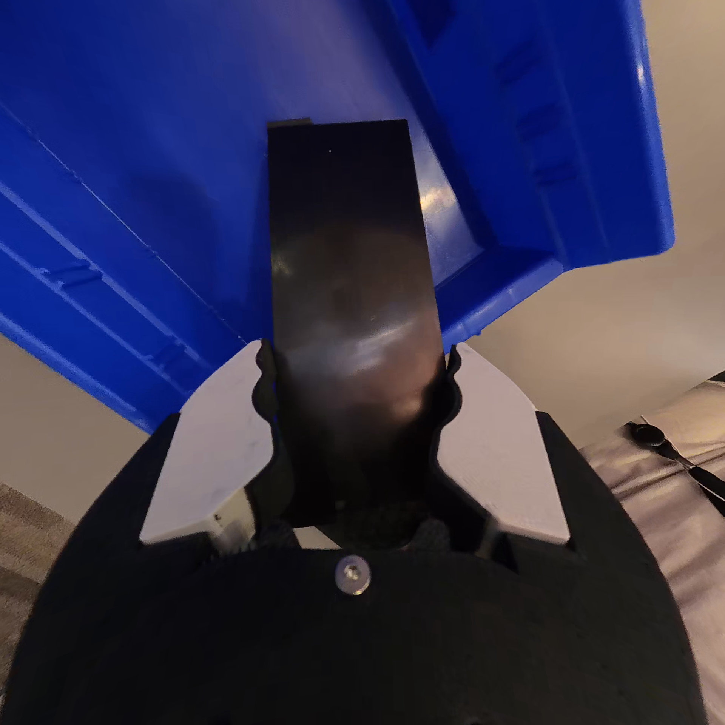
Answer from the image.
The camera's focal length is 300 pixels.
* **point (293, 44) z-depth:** 15.5 cm
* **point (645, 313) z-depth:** 25.8 cm
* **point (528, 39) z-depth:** 11.4 cm
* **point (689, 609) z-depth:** 29.7 cm
